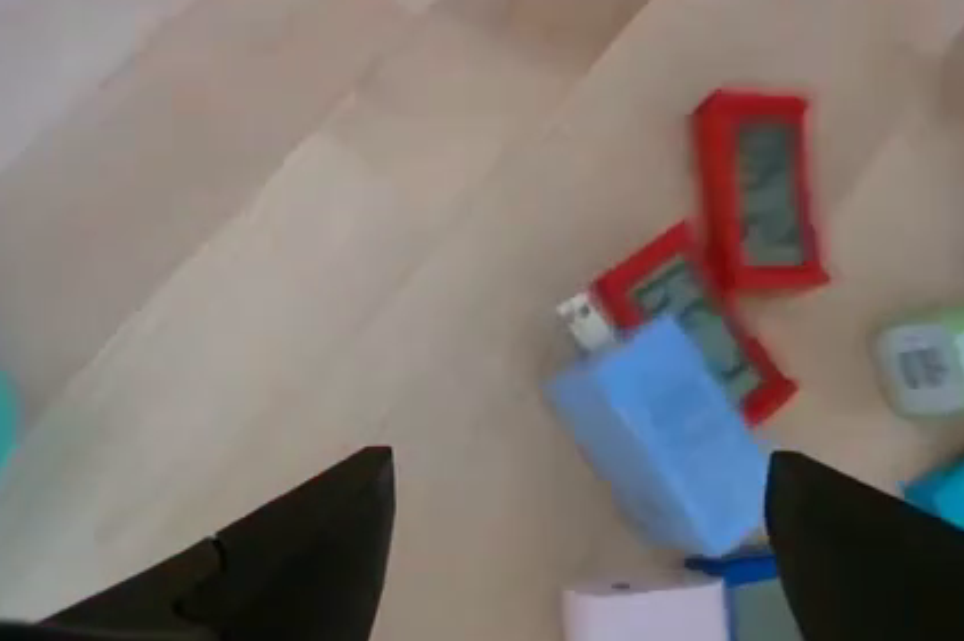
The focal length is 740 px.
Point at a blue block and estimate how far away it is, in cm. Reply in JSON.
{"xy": [665, 424], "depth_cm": 17.6}
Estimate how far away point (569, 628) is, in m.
0.199
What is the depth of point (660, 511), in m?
0.190
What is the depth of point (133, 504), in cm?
18.6
